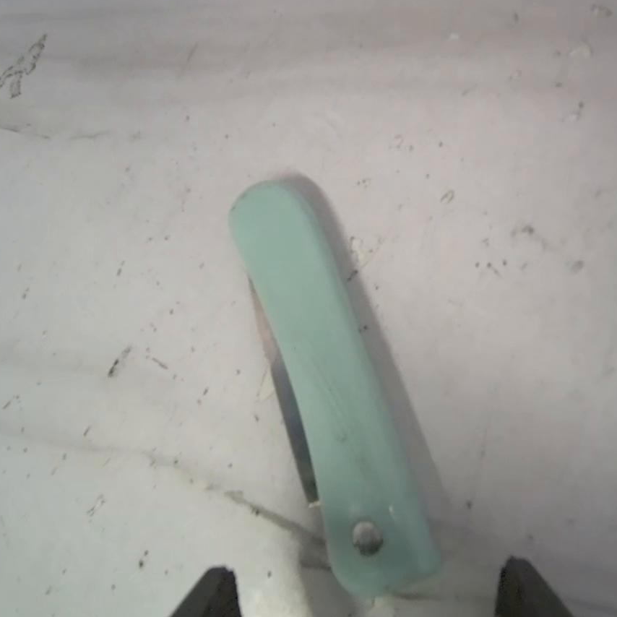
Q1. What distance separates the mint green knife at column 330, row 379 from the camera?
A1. 114 mm

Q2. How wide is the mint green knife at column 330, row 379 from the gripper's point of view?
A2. 21 mm

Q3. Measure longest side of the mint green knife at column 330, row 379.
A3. 97 mm

